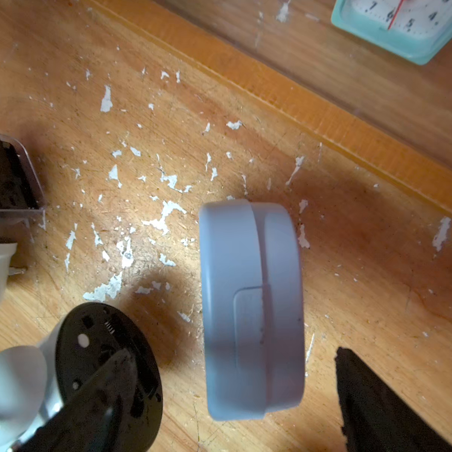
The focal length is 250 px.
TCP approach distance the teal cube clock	9.9 cm
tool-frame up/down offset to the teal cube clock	up 11.3 cm
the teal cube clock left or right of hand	right
